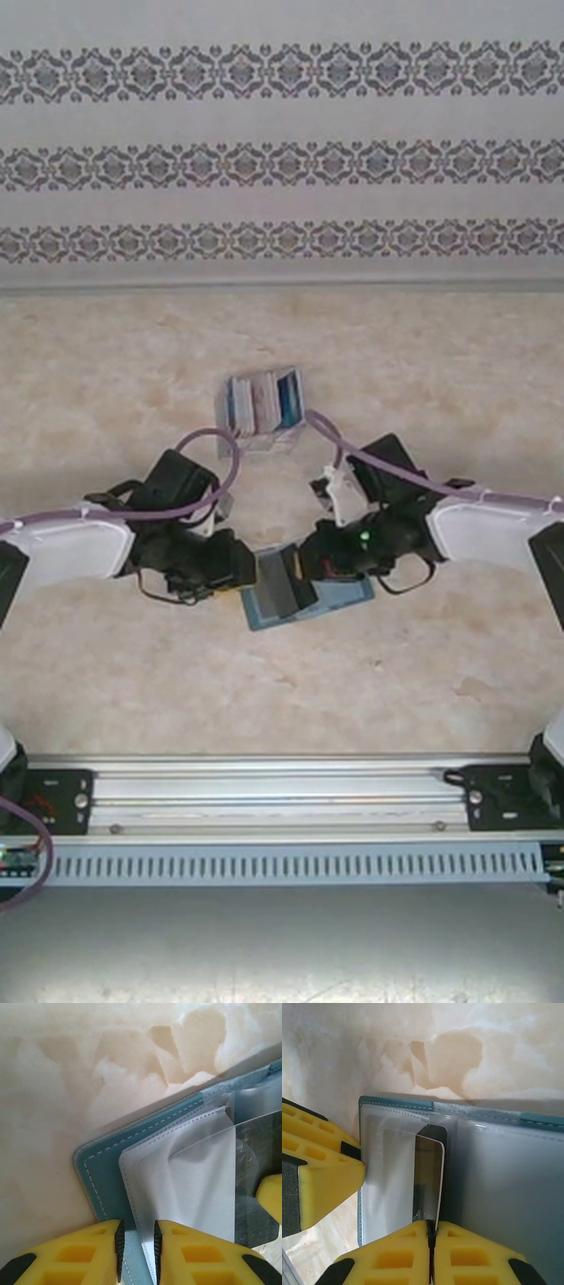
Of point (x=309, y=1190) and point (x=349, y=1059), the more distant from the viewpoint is point (x=349, y=1059).
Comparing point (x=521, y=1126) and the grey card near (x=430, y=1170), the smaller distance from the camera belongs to point (x=521, y=1126).
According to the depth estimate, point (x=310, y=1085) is 19 centimeters from the camera.
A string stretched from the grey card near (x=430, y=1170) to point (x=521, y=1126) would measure 4 centimeters.
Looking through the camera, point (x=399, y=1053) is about 12 centimeters away.
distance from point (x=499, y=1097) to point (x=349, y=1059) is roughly 10 centimeters
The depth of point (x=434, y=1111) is 11 centimeters.
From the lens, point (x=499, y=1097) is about 9 centimeters away.
